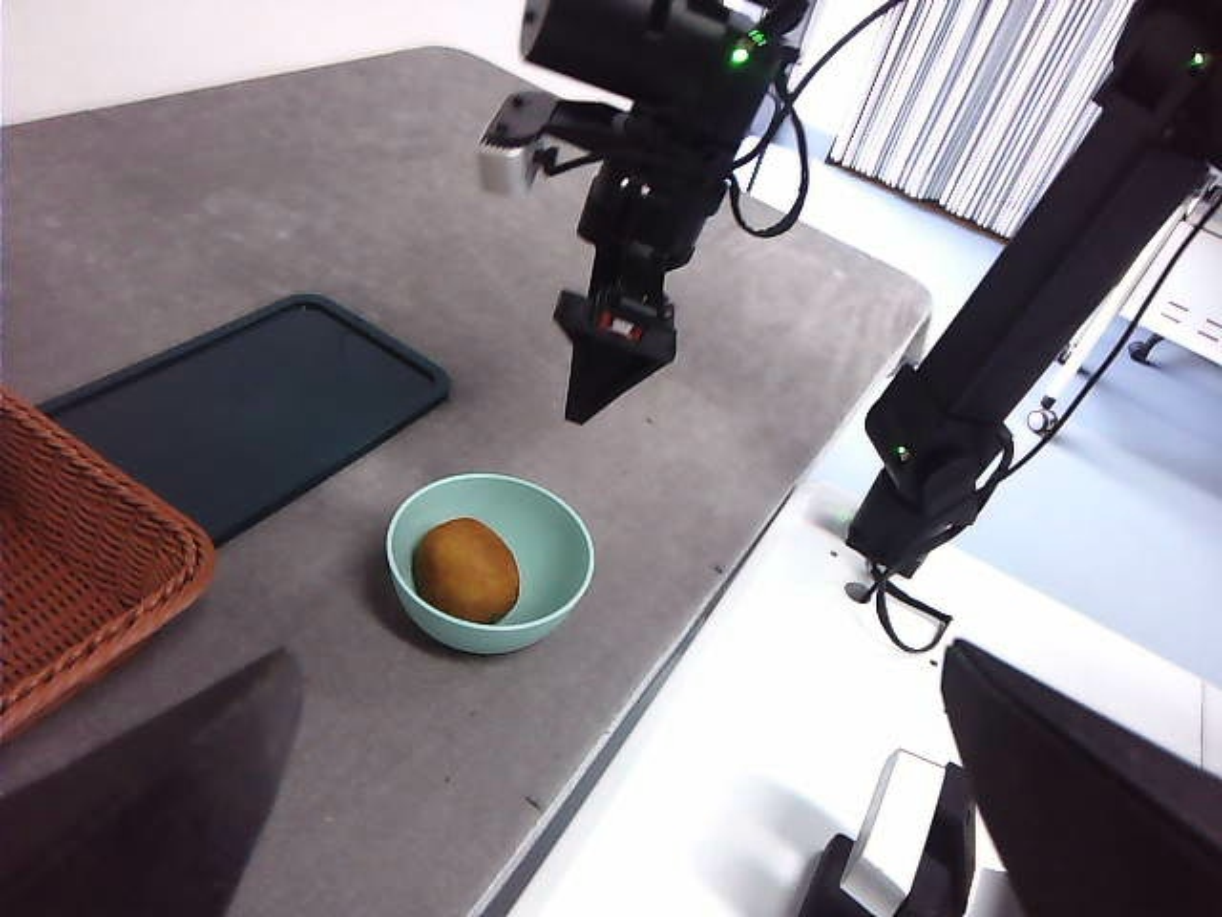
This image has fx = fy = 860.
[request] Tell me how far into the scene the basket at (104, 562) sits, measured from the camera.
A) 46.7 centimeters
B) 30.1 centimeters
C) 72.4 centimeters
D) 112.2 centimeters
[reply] A
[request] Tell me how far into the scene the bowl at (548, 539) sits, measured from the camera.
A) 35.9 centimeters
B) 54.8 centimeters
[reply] B
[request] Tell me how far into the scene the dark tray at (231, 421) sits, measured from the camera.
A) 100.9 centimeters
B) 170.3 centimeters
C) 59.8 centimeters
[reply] C
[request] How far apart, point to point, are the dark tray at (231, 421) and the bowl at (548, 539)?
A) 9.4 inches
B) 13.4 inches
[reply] A
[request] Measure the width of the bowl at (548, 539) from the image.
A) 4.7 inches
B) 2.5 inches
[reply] A
